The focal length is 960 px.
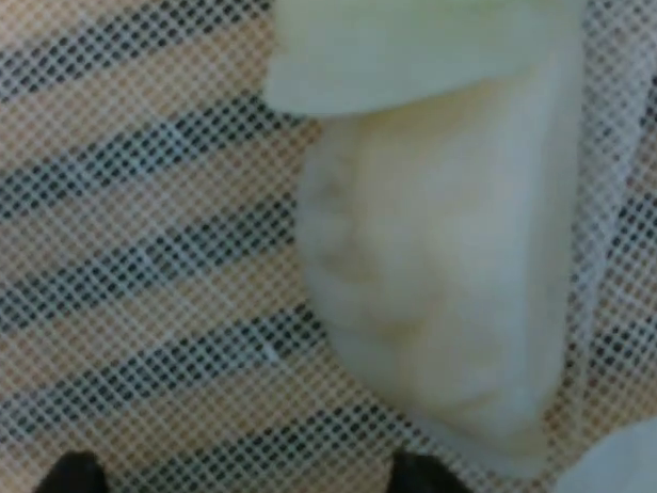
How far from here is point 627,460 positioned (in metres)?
0.10

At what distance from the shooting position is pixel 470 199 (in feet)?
0.33

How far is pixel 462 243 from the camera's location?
0.10 m

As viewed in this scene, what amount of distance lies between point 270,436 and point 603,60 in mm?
58

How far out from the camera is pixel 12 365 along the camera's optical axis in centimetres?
11.5

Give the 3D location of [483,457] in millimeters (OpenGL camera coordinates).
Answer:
(18, -25, -114)

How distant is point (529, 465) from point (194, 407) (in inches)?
1.57

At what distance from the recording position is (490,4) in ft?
0.33

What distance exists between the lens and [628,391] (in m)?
0.12

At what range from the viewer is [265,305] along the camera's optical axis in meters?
0.12

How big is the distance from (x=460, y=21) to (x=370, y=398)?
46 millimetres

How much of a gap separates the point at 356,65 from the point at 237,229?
0.03 meters

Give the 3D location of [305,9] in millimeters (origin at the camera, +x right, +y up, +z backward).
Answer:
(-2, 25, -102)

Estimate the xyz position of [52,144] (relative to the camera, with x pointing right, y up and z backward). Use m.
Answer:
(-0.033, 0.012, -0.115)

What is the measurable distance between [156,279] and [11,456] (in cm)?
2.9

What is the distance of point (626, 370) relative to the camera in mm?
117

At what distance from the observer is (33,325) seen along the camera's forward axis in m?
0.12

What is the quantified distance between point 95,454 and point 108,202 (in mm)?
31
